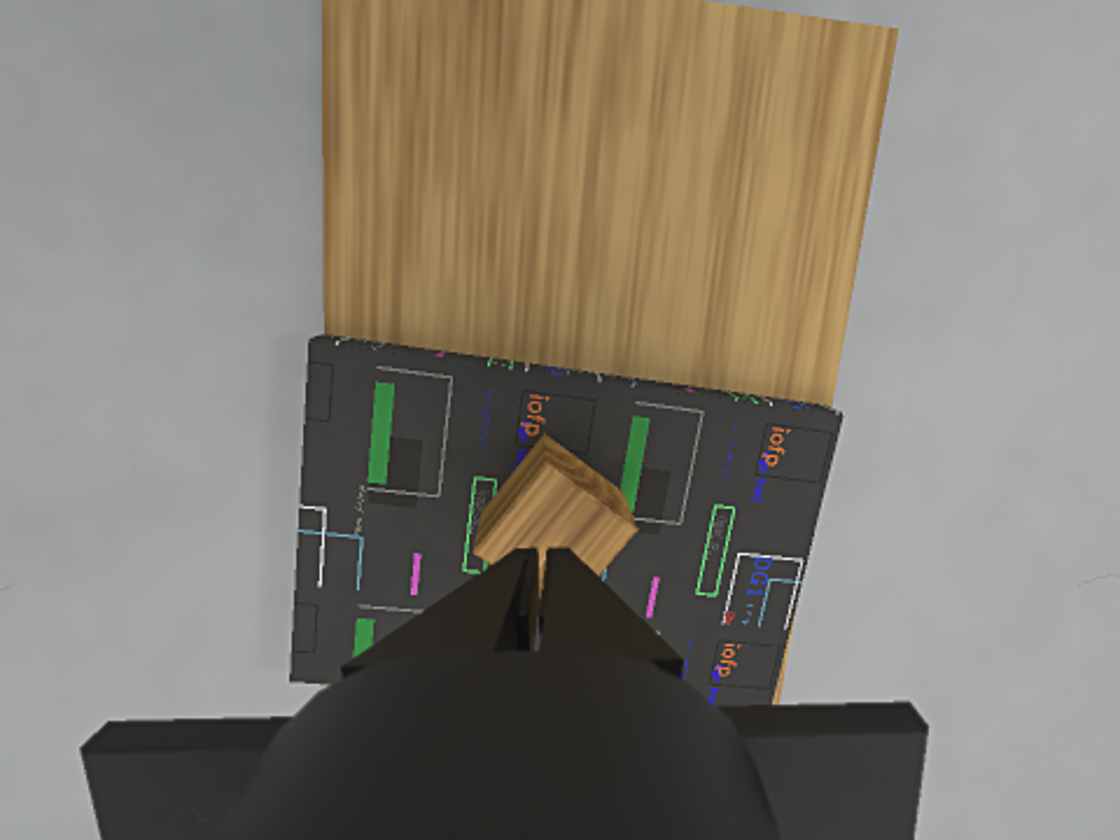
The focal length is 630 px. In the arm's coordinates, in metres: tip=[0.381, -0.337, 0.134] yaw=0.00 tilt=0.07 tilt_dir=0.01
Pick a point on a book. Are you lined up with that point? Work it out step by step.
Book: pixel (472, 428)
Where the gripper would land: (541, 493)
Error right in the image ≈ -0.025 m
Error up in the image ≈ 0.012 m
Image right, in the arm's axes = (cos(yaw), sin(yaw)) = (cos(0.00), sin(0.00)) = (1.000, 0.000)
Image up, in the arm's axes = (-sin(yaw), cos(yaw)) = (0.000, 1.000)
Move = error right · image right + error up · image up = -0.025 · (1.000, 0.000) + 0.012 · (0.000, 1.000) = (-0.025, 0.012) m
Target = tip + move = (0.381, -0.337) + (-0.025, 0.012) = (0.356, -0.325) m
Distance to move = √((-0.025)² + 0.012²) = 0.028 m
Lined up (within 0.02 m)? 0.028 ≥ 0.02, so no
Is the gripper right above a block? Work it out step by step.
Block: pixel (556, 512)
Where the gripper would land: (541, 493)
Error right in the image ≈ 0.005 m
Error up in the image ≈ -0.007 m
Image right, in the arm's axes = (cos(yaw), sin(yaw)) = (cos(0.00), sin(0.00)) = (1.000, 0.000)
Image up, in the arm's axes = (-sin(yaw), cos(yaw)) = (0.000, 1.000)
Move = error right · image right + error up · image up = 0.005 · (1.000, 0.000) + (-0.007) · (0.000, 1.000) = (0.005, -0.007) m
Target = tip + move = (0.381, -0.337) + (0.005, -0.007) = (0.386, -0.344) m
Distance to move = √(0.005² + (-0.007)²) = 0.009 m
Lined up (within 0.02 m)? 0.009 < 0.02, so yes
